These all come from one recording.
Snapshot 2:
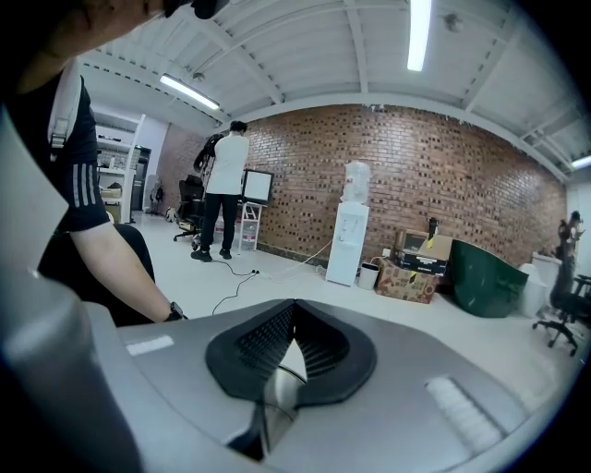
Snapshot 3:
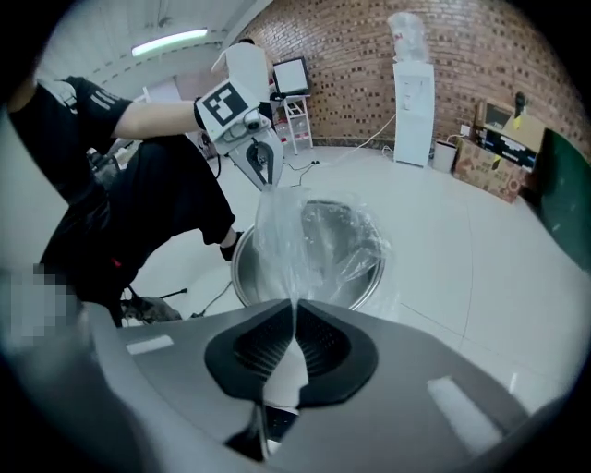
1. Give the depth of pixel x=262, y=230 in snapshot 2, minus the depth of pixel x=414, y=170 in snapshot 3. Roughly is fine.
134 cm
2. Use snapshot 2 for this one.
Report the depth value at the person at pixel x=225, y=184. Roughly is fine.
Roughly 137 cm
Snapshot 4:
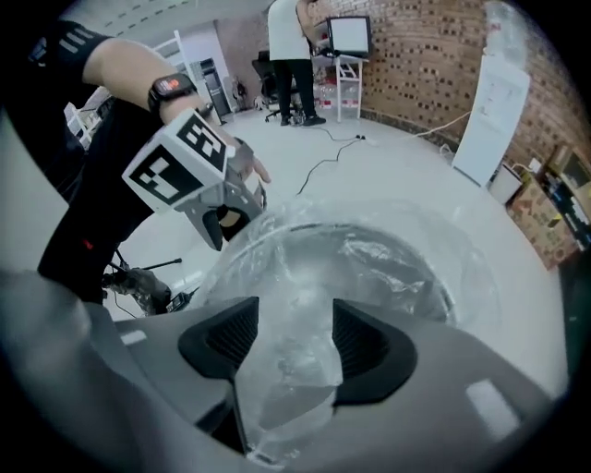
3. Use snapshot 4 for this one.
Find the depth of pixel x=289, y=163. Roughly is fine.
Roughly 84 cm
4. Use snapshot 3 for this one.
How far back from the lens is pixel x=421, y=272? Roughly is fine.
Roughly 38 cm
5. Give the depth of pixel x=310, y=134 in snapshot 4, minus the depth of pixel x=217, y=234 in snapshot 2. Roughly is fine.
-115 cm
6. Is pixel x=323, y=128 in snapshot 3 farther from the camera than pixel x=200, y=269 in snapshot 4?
Yes
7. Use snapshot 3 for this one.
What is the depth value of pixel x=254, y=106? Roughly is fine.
Roughly 17 cm
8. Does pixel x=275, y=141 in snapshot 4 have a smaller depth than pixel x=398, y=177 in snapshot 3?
No
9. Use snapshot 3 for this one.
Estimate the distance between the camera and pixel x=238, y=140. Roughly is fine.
Roughly 21 cm
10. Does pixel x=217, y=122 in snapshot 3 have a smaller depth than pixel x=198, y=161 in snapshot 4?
No
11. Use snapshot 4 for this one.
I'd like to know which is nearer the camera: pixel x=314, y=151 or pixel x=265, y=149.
Pixel x=314, y=151
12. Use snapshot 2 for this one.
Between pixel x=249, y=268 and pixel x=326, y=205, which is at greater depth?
Pixel x=326, y=205
